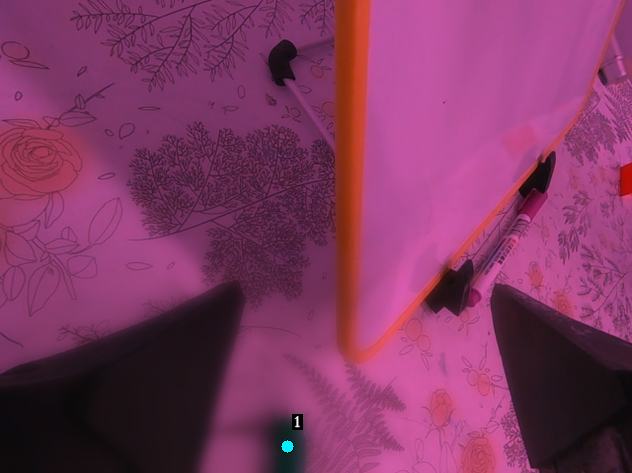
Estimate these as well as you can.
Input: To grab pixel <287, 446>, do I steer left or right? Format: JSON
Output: {"answer": "left"}
